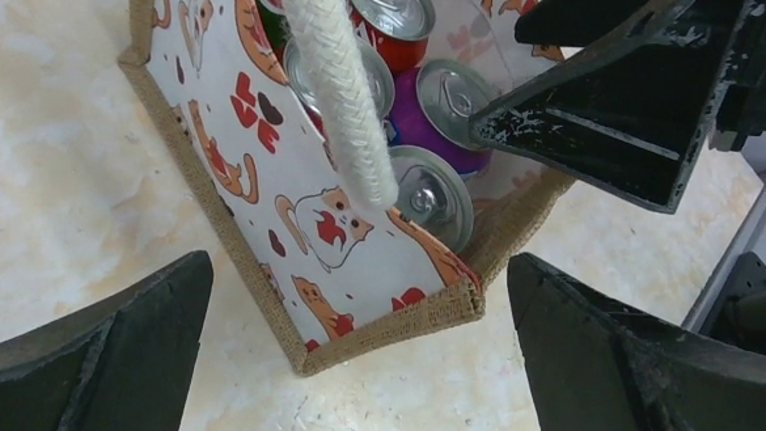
Query: Relative to the gripper, is the Coke can @ x=392, y=8 on the left?
Result: No
Query: To center the gripper on the purple can @ x=441, y=93, go left or right?
Result: Right
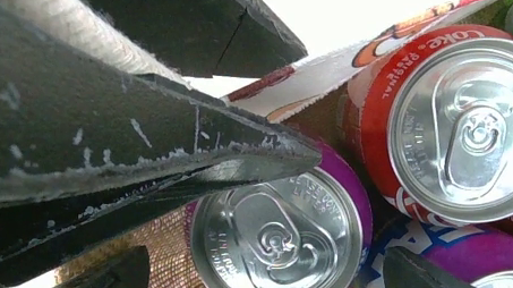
Query: Relative to the gripper, is the Coke can @ x=459, y=127 on the left?
Result: No
Query: To center the gripper on the purple can @ x=478, y=253, go left or right?
Result: Right
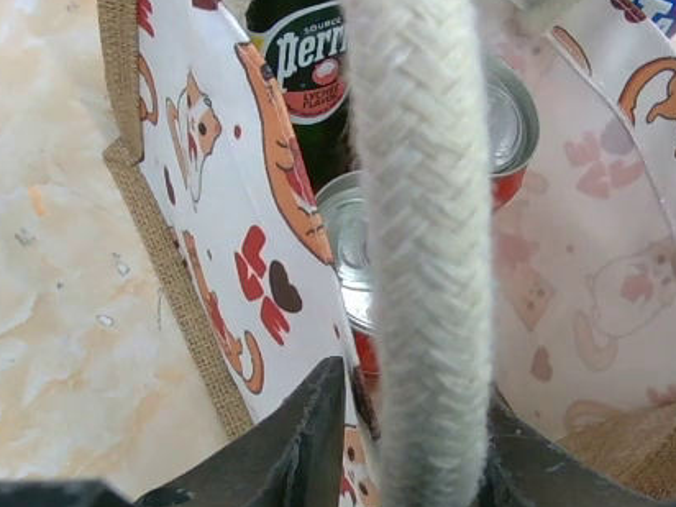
Query: Relative to the gripper, is the green Perrier bottle @ x=296, y=28 on the left?
Result: Yes
Query: To center the gripper on the Coke can @ x=511, y=107, go left or right?
Result: Right
